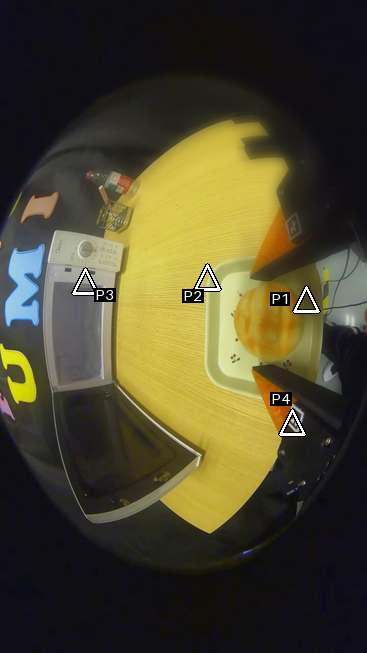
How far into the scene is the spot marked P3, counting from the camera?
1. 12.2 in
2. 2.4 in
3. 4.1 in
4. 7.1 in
1
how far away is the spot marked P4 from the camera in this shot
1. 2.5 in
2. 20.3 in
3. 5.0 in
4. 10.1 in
1
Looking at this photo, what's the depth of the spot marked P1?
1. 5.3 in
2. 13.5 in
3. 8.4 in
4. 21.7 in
1
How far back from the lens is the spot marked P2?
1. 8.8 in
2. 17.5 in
1
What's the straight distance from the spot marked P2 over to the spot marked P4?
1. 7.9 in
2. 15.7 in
1
